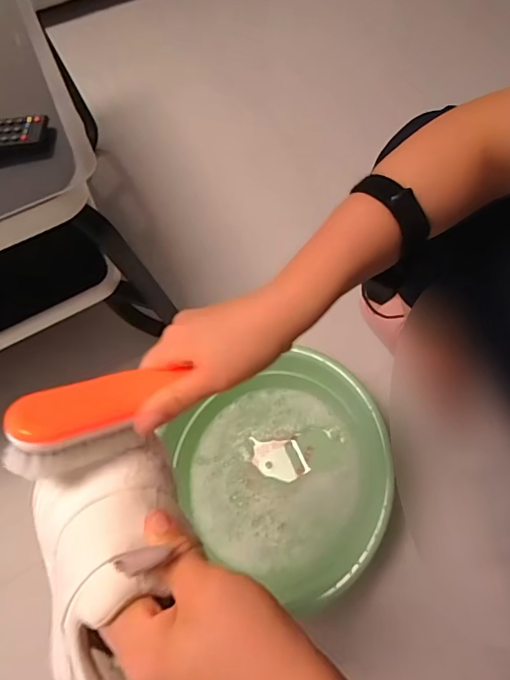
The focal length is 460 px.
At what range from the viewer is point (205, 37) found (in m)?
1.853

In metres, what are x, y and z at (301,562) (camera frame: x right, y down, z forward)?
(0.074, 0.309, 0.718)

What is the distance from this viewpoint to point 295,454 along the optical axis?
768 millimetres

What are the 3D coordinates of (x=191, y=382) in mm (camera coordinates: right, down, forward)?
(-38, 24, 309)

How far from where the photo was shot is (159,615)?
26.5 centimetres

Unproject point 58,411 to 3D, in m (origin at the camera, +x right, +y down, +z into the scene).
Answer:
(-0.109, 0.037, 0.289)

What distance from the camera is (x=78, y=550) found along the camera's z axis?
11.77 inches

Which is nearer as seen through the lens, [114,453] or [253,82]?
[114,453]

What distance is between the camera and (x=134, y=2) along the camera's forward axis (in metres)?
1.517

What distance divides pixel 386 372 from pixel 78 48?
155.6 cm

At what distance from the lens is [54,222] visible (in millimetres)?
537

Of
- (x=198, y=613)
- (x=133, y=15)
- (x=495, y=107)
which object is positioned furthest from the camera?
(x=133, y=15)

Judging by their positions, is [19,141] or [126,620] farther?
[19,141]

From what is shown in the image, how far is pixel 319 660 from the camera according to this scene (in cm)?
26.1

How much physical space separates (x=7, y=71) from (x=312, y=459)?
0.724 meters

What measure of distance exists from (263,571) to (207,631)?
0.496 meters

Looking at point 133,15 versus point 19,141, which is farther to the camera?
point 133,15

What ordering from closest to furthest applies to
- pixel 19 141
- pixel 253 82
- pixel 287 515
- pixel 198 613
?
pixel 198 613 → pixel 19 141 → pixel 287 515 → pixel 253 82

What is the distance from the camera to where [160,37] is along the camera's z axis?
1714 millimetres

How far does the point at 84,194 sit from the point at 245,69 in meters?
1.990

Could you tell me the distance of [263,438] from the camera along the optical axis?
0.781 m

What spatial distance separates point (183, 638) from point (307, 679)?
63 millimetres

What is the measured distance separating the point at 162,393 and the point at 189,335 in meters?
0.040
